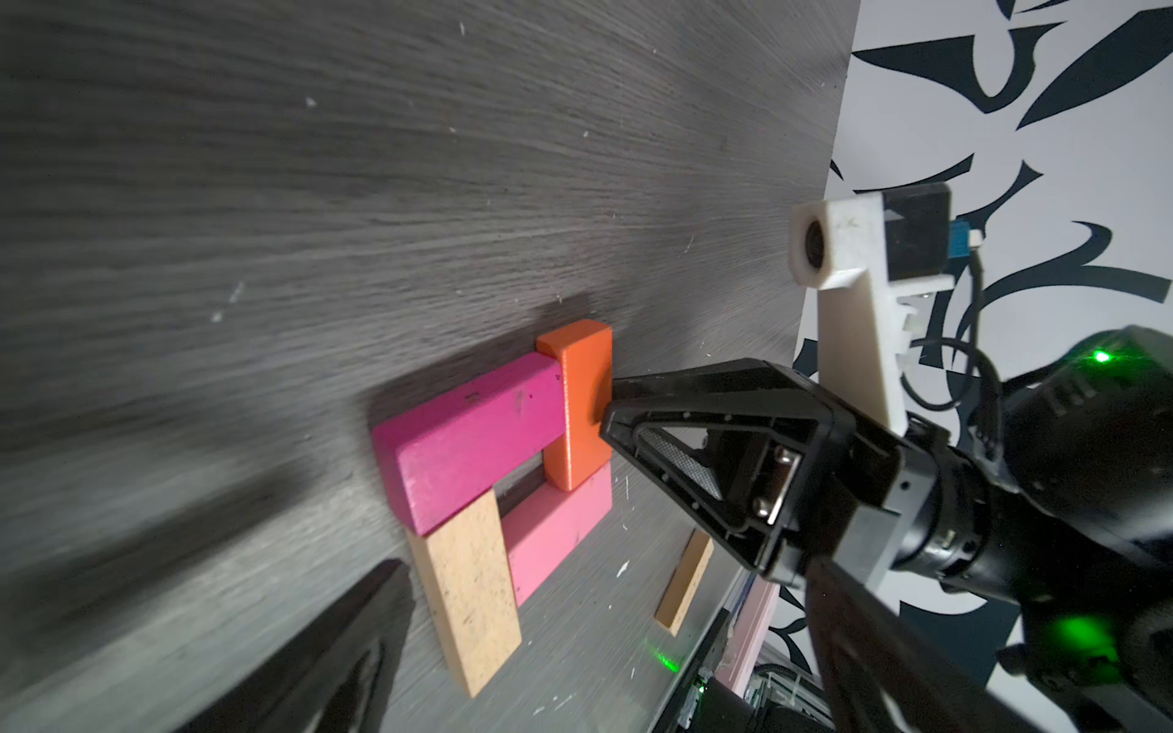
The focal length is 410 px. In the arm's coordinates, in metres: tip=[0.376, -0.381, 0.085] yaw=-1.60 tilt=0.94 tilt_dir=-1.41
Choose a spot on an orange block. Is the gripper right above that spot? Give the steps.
Orange block: at (581, 407)
Going straight down, the gripper lands at: (464, 497)
Error right in the image ≈ 0.053 m
Error up in the image ≈ 0.009 m
Image right, in the arm's axes = (cos(yaw), sin(yaw)) = (cos(-1.60), sin(-1.60)) = (-0.029, -1.000)
Image up, in the arm's axes = (-sin(yaw), cos(yaw)) = (1.000, -0.029)
Move = error right * image right + error up * image up = 0.053 * (-0.029, -1.000) + 0.009 * (1.000, -0.029) = (0.007, -0.053) m
Target = tip + move = (0.376, -0.381) + (0.007, -0.053) = (0.383, -0.434) m
Distance to move = sqrt(0.007^2 + (-0.053)^2) = 0.053 m
Lined up (within 0.02 m)? 0.053 >= 0.02, so no
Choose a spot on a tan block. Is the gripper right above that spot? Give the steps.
Tan block: at (469, 596)
Going straight down, the gripper lands at: (464, 497)
Error right in the image ≈ -0.001 m
Error up in the image ≈ -0.037 m
Image right, in the arm's axes = (cos(yaw), sin(yaw)) = (cos(-1.60), sin(-1.60)) = (-0.029, -1.000)
Image up, in the arm's axes = (-sin(yaw), cos(yaw)) = (1.000, -0.029)
Move = error right * image right + error up * image up = -0.001 * (-0.029, -1.000) + (-0.037) * (1.000, -0.029) = (-0.037, 0.002) m
Target = tip + move = (0.376, -0.381) + (-0.037, 0.002) = (0.339, -0.379) m
Distance to move = sqrt((-0.037)^2 + 0.002^2) = 0.037 m
Lined up (within 0.02 m)? 0.037 >= 0.02, so no
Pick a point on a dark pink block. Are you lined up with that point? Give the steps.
Dark pink block: at (469, 437)
Going straight down, the gripper lands at: (464, 497)
Error right in the image ≈ 0.002 m
Error up in the image ≈ 0.018 m
Image right, in the arm's axes = (cos(yaw), sin(yaw)) = (cos(-1.60), sin(-1.60)) = (-0.029, -1.000)
Image up, in the arm's axes = (-sin(yaw), cos(yaw)) = (1.000, -0.029)
Move = error right * image right + error up * image up = 0.002 * (-0.029, -1.000) + 0.018 * (1.000, -0.029) = (0.018, -0.003) m
Target = tip + move = (0.376, -0.381) + (0.018, -0.003) = (0.394, -0.384) m
Distance to move = sqrt(0.018^2 + (-0.003)^2) = 0.018 m
Lined up (within 0.02 m)? 0.018 < 0.02, so yes
